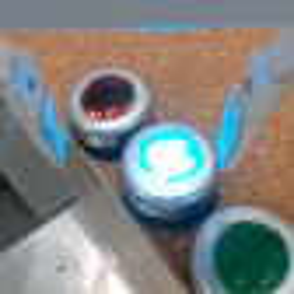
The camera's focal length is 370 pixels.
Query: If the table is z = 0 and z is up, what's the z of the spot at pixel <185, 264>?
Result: Its height is 0.0 cm.
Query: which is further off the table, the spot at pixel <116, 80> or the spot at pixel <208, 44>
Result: The spot at pixel <116, 80> is higher.
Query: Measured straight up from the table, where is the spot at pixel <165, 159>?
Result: Its height is 4.4 cm.
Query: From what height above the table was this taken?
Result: The camera is at 25.1 cm.
